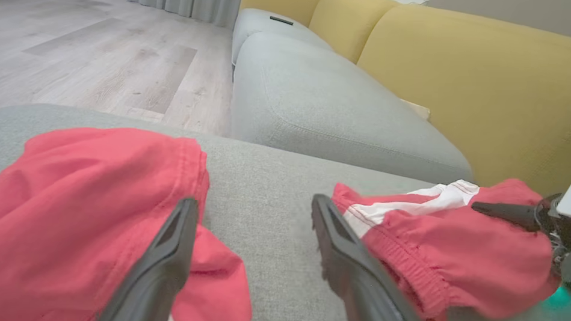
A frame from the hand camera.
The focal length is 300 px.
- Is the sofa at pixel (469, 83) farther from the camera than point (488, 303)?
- yes
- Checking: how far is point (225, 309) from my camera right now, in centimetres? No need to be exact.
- It's about 15 centimetres away.
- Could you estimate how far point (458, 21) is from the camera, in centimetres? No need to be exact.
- About 107 centimetres from the camera.
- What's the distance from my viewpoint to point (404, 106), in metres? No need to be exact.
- It's roughly 0.97 metres from the lens.
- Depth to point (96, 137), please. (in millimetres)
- It's about 180 millimetres away.
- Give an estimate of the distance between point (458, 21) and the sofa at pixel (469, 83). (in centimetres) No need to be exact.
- The distance is about 29 centimetres.
